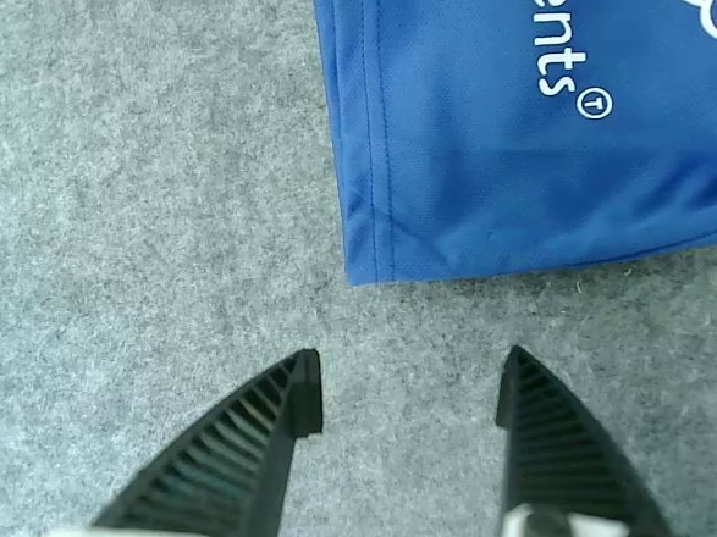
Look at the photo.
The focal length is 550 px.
Judge whether the surface at (174, 306) lies more than 15 cm away from the camera.

yes

Quick one: depth of the surface at (508, 170)? Report lengths in cm. Digits only.

21

Which one is closer up, the surface at (94, 343) or the surface at (661, 27)?

surface at (661, 27)

I'd like the distance from the camera to the surface at (479, 383). Report lengths in cm. Digits only.

22

Find the distance between the surface at (518, 297) and the camera. Report lengths in cm. Digits only.

22

Any idea how far the surface at (661, 27) is from the surface at (174, 306)? Report lengths in cm. Digits only.

22

